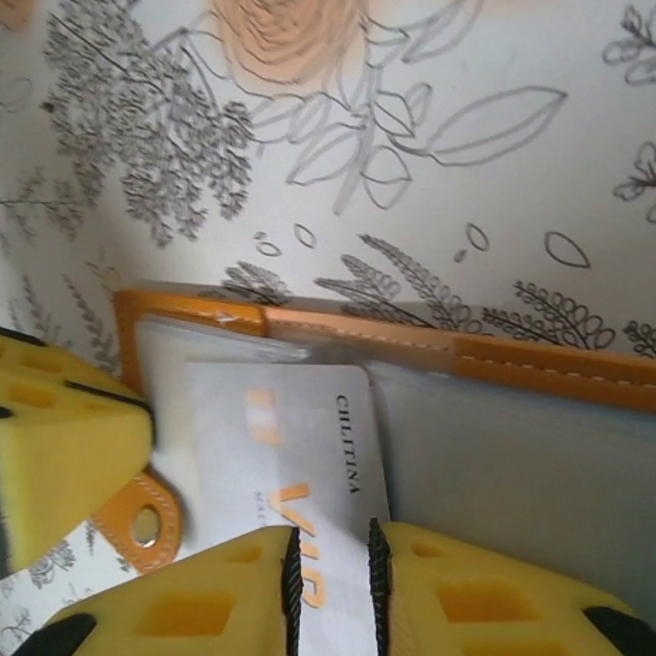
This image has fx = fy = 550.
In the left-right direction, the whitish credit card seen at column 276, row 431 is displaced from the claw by 12 mm to the left.
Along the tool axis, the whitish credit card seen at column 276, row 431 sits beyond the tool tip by 23 mm.
